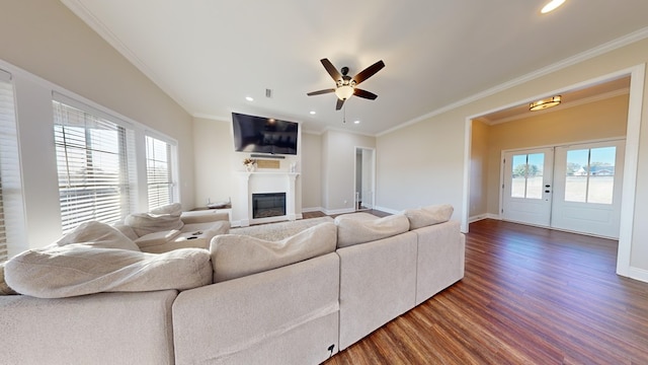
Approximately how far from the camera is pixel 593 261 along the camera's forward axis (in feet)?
7.99

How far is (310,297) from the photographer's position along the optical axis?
3.55ft

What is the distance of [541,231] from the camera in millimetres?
3666

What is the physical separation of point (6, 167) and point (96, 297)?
1316 millimetres

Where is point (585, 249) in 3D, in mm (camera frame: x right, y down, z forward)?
(4093, 1053, 2787)

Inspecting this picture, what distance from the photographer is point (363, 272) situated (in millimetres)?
1306

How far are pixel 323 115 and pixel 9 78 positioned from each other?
374 cm

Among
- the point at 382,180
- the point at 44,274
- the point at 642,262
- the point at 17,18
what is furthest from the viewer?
the point at 382,180

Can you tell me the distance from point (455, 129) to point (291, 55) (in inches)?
139

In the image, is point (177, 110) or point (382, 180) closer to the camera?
point (177, 110)

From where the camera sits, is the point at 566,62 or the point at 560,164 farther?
the point at 560,164

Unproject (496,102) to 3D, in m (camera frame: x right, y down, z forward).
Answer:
(2.94, -1.35, 3.04)

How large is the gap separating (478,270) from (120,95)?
15.7 ft

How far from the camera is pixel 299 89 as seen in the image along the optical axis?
3.05 meters

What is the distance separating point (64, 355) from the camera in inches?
28.1

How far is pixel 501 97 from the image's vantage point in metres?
2.98

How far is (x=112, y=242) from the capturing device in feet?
4.20

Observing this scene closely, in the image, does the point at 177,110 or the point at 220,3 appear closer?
the point at 220,3

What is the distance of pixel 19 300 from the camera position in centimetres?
71

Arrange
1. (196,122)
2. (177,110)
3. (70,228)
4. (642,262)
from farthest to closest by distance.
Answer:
(196,122)
(177,110)
(642,262)
(70,228)

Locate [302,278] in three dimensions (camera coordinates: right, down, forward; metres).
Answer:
(-0.13, 0.56, 1.05)

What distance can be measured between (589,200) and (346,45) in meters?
5.49

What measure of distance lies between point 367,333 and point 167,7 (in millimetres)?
3232
